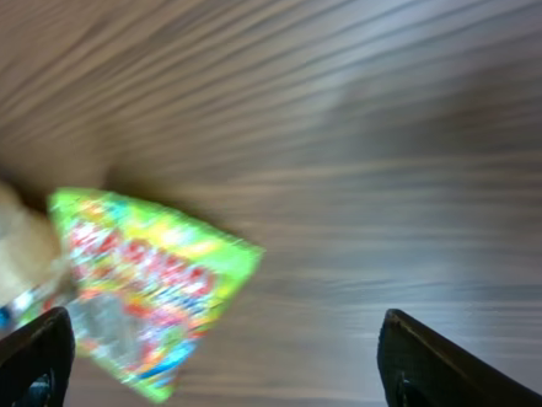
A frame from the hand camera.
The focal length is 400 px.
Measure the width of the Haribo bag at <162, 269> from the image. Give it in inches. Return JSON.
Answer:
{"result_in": 5.2}
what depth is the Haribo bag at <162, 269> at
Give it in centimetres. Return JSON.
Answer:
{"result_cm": 28.2}
